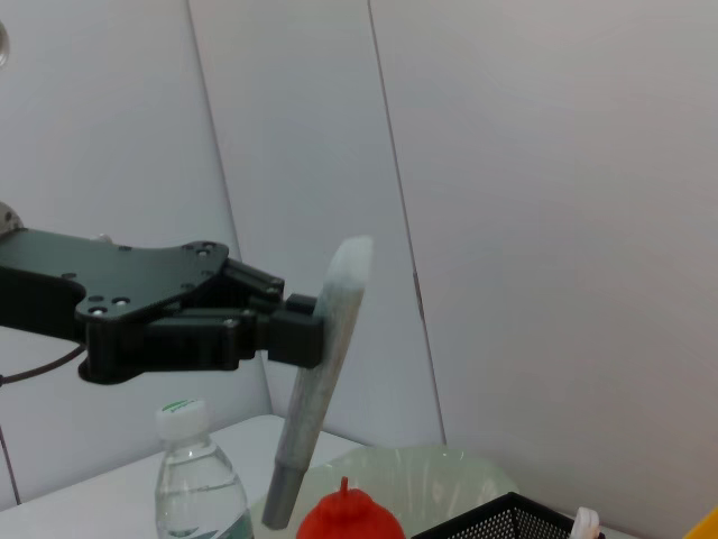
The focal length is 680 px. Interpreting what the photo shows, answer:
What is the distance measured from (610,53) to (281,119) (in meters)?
0.441

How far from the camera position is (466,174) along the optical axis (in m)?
0.573

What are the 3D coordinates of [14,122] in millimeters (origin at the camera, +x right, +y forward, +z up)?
(-418, 813, 176)

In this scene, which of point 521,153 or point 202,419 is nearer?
point 202,419

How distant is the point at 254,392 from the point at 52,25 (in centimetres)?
55.3

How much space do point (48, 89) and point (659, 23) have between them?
70.6cm

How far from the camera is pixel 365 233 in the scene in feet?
2.339

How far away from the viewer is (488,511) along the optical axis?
15.16 inches

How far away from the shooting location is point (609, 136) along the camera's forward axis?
45.7cm

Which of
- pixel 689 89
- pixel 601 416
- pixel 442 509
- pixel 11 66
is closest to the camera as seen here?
pixel 689 89

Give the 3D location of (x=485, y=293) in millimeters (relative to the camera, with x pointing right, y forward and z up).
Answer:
(102, 587, -19)

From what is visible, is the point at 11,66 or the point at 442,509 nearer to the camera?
the point at 442,509

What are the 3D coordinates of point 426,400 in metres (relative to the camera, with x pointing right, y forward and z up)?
(0.061, 0.692, -0.132)

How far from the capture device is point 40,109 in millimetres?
830

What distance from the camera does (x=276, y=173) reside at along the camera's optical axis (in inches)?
32.94

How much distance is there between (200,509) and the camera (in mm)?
432

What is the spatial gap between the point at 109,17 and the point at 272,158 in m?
0.282

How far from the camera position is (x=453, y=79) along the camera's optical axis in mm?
558

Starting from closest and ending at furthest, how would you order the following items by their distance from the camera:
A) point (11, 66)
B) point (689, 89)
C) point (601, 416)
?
point (689, 89) < point (601, 416) < point (11, 66)

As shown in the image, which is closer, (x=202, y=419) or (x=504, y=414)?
(x=202, y=419)

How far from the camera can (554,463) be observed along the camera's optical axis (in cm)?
56.7

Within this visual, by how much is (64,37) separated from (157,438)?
527 millimetres

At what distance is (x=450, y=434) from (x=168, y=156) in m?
0.534
